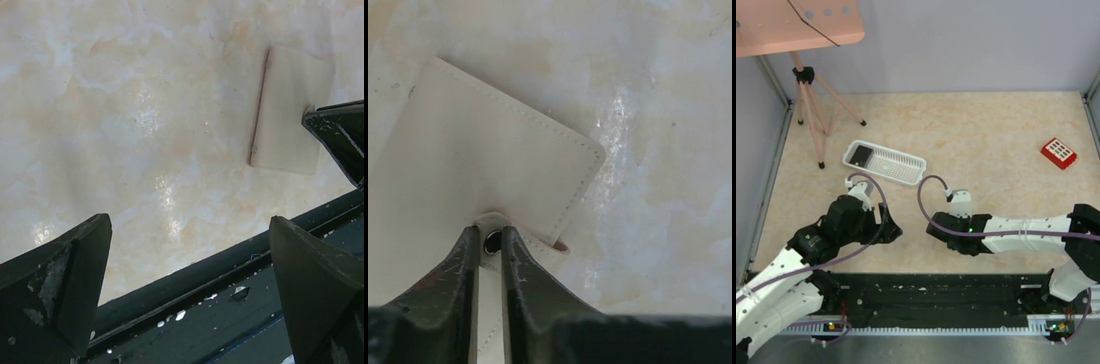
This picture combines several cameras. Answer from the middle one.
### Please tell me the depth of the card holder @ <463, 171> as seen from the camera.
15.4 cm, roughly.

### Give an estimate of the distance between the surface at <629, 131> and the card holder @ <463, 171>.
They're about 7.0 cm apart.

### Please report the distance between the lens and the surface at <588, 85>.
Depth: 15.4 cm.

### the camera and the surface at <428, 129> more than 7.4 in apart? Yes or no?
No

